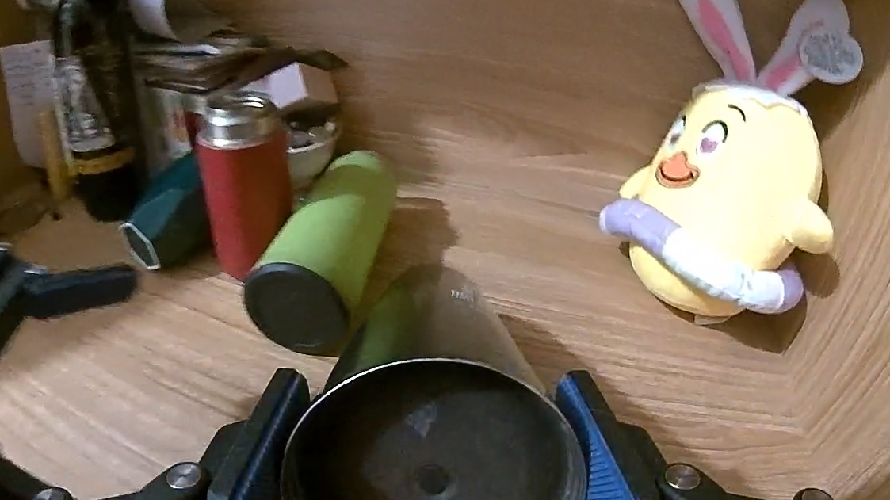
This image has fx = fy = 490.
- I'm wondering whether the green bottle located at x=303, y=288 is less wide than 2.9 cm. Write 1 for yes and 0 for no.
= 0
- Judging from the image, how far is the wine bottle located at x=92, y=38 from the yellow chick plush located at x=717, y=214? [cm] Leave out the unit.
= 48.9
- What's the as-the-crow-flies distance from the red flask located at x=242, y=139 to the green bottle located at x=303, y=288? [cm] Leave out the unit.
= 10.5
